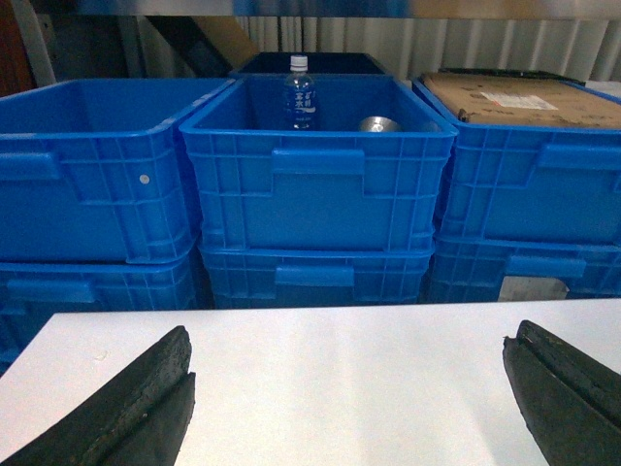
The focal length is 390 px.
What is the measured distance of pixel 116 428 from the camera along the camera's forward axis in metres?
0.069

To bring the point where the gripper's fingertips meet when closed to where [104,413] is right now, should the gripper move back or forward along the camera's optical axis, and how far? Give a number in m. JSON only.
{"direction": "back", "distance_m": 0.031}

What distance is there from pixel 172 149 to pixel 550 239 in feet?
1.655

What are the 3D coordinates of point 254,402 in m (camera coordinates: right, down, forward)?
(-0.063, 0.150, 0.379)

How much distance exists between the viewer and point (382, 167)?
0.453m

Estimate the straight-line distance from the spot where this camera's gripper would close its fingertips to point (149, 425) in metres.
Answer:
0.050

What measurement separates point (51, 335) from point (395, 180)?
43.8cm

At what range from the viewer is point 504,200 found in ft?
1.694

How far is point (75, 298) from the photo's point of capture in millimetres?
492

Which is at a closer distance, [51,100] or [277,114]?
[51,100]

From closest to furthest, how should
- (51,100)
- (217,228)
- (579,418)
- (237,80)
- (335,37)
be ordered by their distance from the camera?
1. (579,418)
2. (217,228)
3. (51,100)
4. (237,80)
5. (335,37)

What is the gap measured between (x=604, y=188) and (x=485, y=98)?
0.241 m

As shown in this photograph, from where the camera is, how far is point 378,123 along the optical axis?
2.046ft

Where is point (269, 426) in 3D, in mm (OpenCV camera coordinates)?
(-46, 164, 357)

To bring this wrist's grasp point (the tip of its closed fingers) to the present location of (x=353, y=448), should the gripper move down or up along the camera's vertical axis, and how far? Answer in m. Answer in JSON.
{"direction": "down", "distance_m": 0.152}

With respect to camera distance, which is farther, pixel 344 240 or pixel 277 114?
pixel 277 114

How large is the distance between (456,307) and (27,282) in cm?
53.7

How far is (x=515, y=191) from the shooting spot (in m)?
0.508

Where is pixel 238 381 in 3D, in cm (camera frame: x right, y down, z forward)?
(-8.3, 13.8, 40.1)

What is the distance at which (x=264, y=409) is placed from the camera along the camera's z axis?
0.373 meters

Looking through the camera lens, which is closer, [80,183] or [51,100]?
[80,183]

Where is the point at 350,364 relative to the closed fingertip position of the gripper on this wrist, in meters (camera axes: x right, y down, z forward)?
(0.024, 0.104, 0.321)

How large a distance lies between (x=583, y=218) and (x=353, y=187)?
32.0 centimetres

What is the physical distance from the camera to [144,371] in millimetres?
80

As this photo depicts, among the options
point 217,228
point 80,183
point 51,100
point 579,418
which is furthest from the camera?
point 51,100

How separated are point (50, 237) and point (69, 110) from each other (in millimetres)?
332

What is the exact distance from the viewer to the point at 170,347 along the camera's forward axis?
0.088 meters
